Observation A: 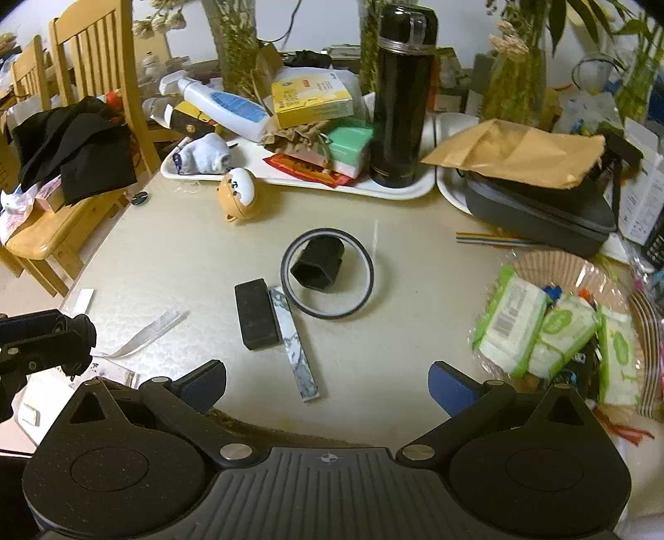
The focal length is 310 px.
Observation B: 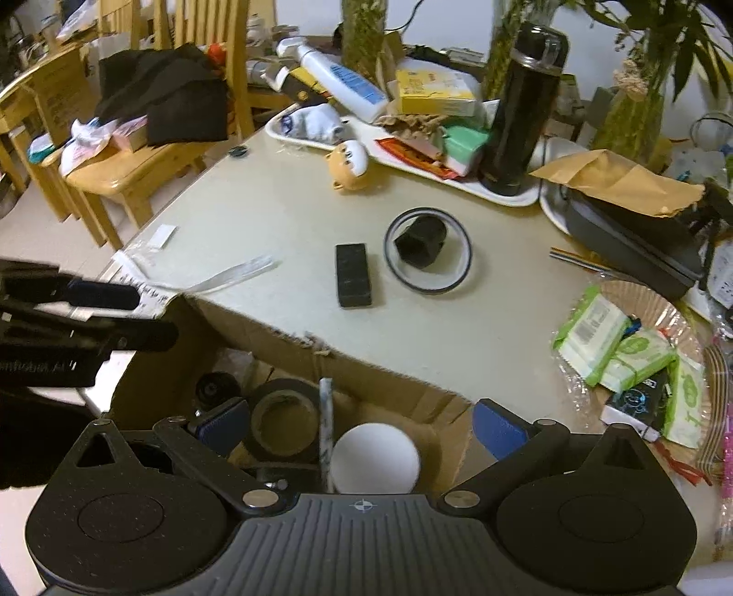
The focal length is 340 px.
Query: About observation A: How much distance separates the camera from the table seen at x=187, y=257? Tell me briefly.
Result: 35.0 centimeters or so.
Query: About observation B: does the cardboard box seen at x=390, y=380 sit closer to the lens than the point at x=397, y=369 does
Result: yes
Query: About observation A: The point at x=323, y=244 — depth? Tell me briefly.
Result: Roughly 30.1 centimeters from the viewpoint.
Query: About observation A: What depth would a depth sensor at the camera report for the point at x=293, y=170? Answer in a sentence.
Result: The camera is 41.0 centimeters from the point at x=293, y=170.
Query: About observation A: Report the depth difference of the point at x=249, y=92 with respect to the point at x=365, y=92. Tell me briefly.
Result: Around 6.1 centimeters, I think.
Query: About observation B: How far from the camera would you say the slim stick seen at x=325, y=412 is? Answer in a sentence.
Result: The depth is 23.2 centimeters.
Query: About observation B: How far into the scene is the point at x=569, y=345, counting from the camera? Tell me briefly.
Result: Maybe 27.0 centimeters.
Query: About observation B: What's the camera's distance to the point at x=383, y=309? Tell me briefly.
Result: Roughly 32.4 centimeters from the viewpoint.
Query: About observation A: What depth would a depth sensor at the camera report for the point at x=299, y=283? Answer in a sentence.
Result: I'd say 32.0 centimeters.
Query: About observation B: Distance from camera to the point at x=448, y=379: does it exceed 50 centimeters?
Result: no
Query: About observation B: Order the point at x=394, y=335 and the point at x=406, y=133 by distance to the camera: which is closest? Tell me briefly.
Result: Going with the point at x=394, y=335.
